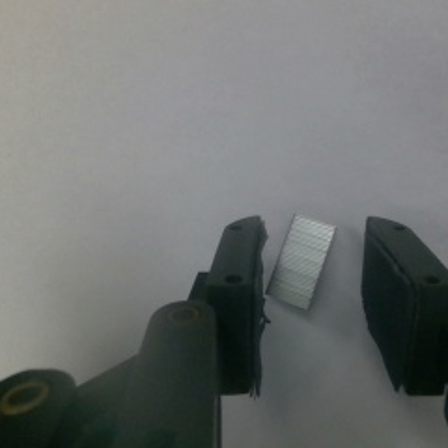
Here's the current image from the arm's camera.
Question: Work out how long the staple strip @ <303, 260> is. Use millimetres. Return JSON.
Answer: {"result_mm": 24}

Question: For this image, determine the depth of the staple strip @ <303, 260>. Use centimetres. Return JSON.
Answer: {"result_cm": 11}

